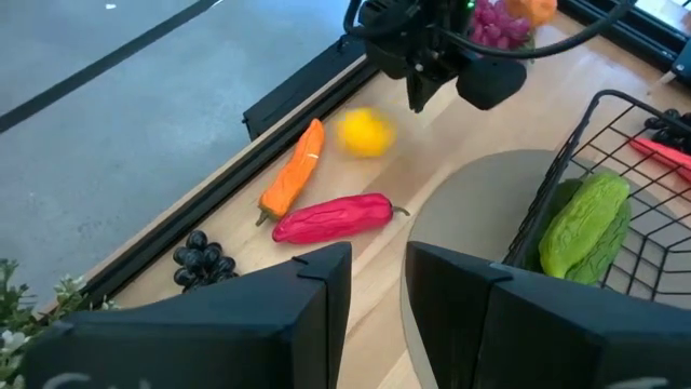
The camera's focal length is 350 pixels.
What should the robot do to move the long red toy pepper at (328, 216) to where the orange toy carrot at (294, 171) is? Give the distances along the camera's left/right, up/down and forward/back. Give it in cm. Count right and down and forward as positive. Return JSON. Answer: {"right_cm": -3.9, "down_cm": -4.8, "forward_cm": 2.2}
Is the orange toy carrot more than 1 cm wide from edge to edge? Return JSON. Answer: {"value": true}
